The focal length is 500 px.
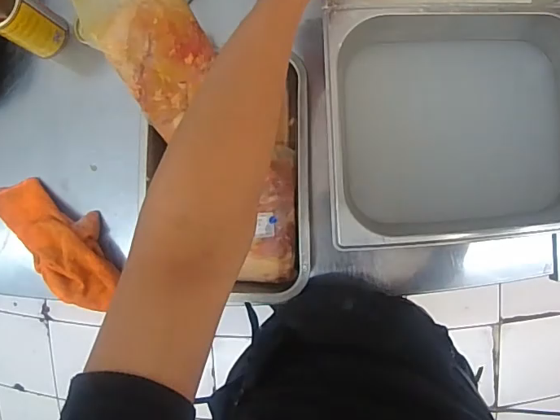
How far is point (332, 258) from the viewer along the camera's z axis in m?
1.157

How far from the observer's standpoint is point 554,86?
561mm

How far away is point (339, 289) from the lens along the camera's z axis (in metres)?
0.587

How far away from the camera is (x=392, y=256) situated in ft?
3.522

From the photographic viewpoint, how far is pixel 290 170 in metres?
0.620

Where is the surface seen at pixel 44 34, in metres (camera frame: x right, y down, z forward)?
(-0.348, -0.234, 0.633)

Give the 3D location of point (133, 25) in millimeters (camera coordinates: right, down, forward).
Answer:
(-173, -205, 532)

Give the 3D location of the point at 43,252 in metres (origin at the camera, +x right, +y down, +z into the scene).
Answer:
(-0.331, 0.072, 0.646)

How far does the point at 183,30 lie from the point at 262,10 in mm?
193

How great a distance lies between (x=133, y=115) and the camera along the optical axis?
2.245ft

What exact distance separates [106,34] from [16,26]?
161mm

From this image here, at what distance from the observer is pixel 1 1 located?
1.869ft

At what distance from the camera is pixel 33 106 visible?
70.3cm

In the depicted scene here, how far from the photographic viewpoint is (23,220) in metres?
0.665
